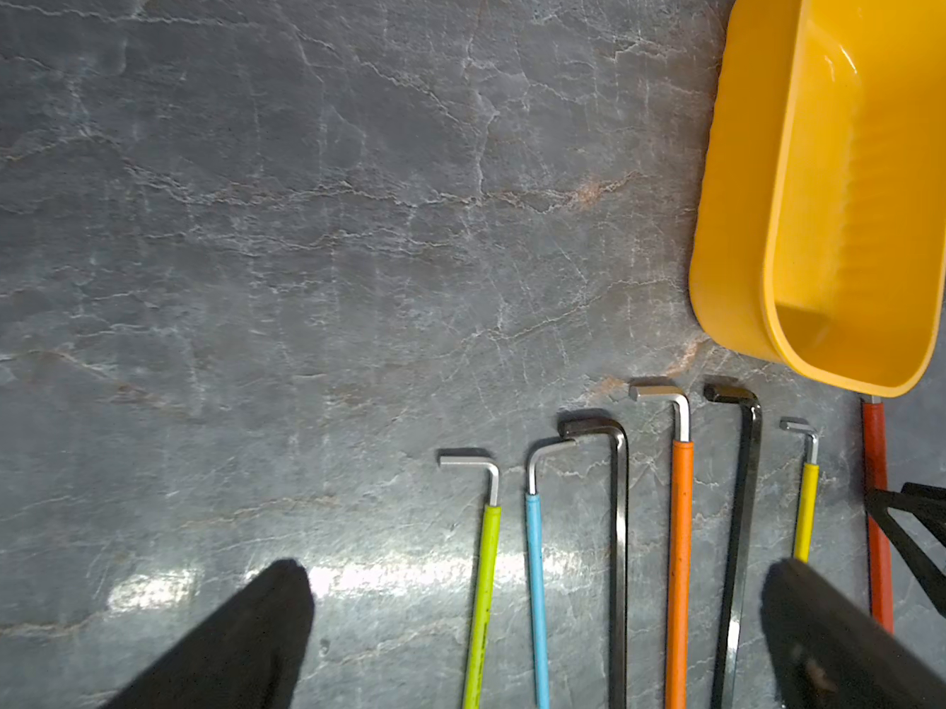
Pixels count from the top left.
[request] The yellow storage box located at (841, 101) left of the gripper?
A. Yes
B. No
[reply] B
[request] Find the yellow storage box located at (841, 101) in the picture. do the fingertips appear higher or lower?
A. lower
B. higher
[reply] A
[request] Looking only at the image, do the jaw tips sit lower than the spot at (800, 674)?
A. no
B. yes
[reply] A
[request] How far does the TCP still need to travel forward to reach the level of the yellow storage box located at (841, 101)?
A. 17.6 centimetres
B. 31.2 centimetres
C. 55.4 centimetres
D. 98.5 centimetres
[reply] B
